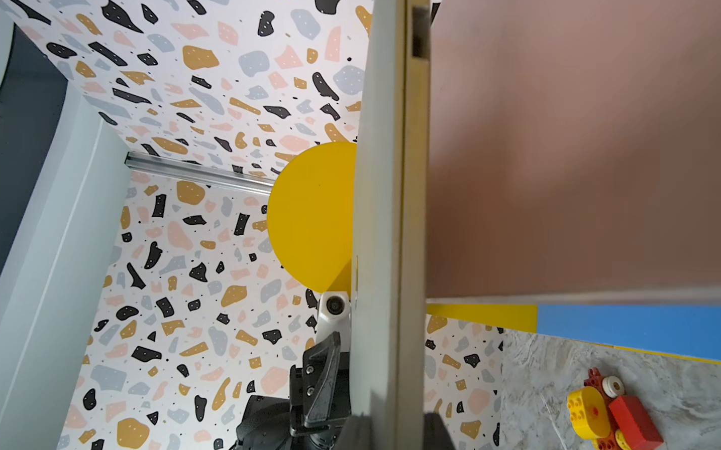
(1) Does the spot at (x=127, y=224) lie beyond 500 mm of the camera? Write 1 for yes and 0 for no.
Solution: 1
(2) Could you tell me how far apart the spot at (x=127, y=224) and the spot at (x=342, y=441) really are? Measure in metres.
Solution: Approx. 0.920 m
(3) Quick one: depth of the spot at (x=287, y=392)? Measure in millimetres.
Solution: Approx. 793 mm
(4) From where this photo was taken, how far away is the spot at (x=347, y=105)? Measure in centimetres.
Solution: Approx. 54.2 cm
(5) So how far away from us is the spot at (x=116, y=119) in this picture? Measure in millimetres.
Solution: Approx. 718 mm
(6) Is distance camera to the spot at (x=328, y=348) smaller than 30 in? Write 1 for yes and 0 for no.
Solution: 1
